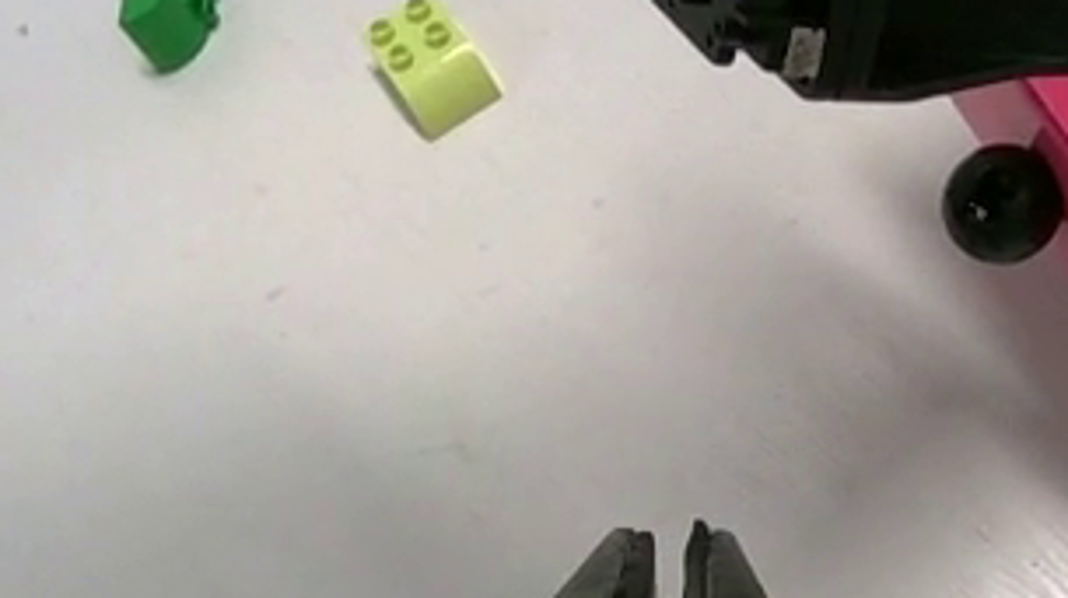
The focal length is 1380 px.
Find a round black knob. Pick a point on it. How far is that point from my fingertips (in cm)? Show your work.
Where the fingertips would meet: at (671, 561), depth ≈ 14.9 cm
Round black knob: at (1003, 197), depth ≈ 33.8 cm
Ahead = object depth - fingertip depth = 33.8 - 14.9 = 18.9 cm
Right of the fingertips ≈ 7.4 cm
Down from the fingertips ≈ -6.9 cm
Straight-line distance = √(ahead² + right² + down²) = √(18.9² + 7.4² + (-6.9)²) = 21.4 cm
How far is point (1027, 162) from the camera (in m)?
0.339
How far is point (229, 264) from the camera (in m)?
0.504
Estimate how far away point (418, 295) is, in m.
0.483
